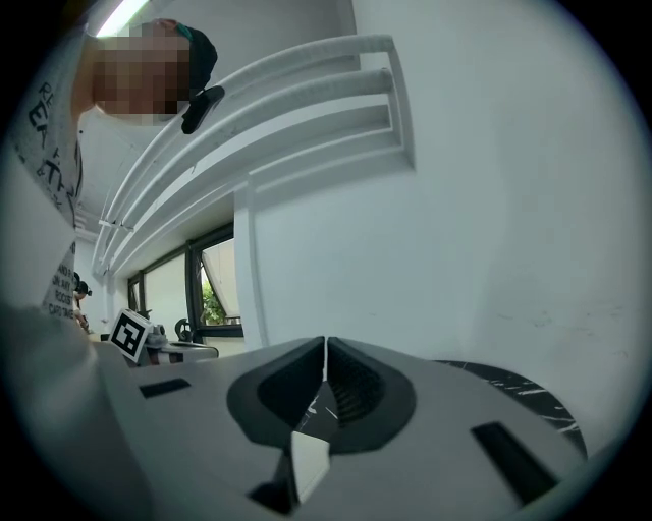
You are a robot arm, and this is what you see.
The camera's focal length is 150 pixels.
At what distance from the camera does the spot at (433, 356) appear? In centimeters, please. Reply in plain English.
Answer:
Looking through the camera, the spot at (433, 356) is about 53.7cm away.
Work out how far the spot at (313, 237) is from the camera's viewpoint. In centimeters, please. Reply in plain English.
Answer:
From the viewpoint of this photo, the spot at (313, 237) is 72.8cm away.
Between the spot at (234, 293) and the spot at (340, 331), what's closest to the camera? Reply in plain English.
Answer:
The nearer to the camera, of the spot at (234, 293) and the spot at (340, 331), is the spot at (340, 331).
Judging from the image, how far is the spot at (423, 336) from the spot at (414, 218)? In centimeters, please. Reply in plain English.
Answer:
The distance from the spot at (423, 336) to the spot at (414, 218) is 53.8cm.
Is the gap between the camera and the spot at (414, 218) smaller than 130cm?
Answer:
yep
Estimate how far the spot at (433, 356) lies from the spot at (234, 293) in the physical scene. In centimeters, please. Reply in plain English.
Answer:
The real-world distance between the spot at (234, 293) and the spot at (433, 356) is approximately 144.7cm.
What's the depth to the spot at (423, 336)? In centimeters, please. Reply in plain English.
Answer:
Relative to the camera, the spot at (423, 336) sits at a depth of 57.0cm.
